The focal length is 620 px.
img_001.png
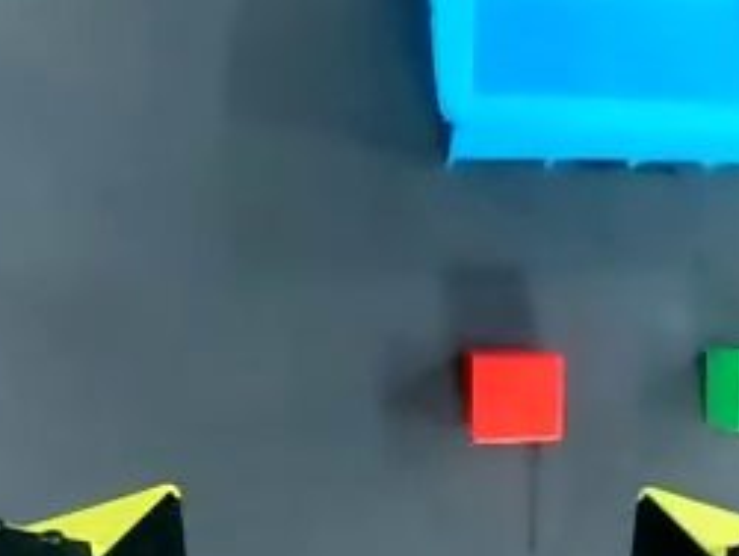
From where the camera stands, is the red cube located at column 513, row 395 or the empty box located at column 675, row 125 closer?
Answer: the empty box
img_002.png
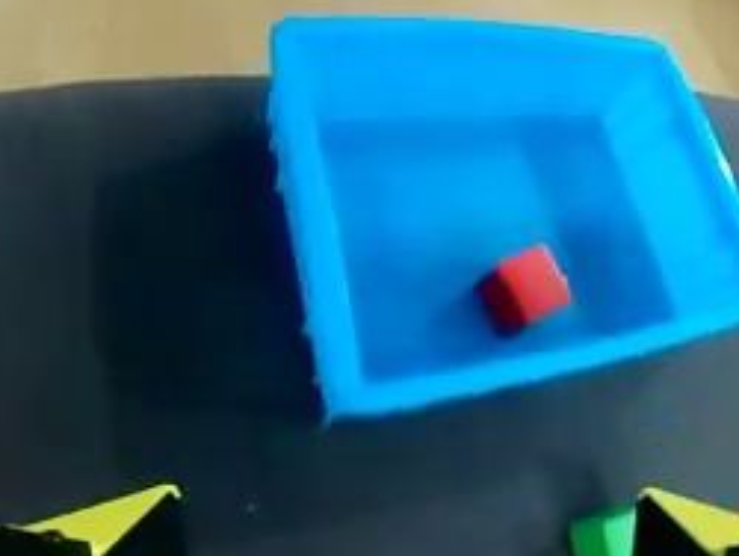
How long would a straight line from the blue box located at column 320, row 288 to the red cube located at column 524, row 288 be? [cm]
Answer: approx. 10.6 cm
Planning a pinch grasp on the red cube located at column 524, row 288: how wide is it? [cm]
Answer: approx. 3.9 cm
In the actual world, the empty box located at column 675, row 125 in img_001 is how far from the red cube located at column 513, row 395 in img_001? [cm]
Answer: approx. 10.0 cm
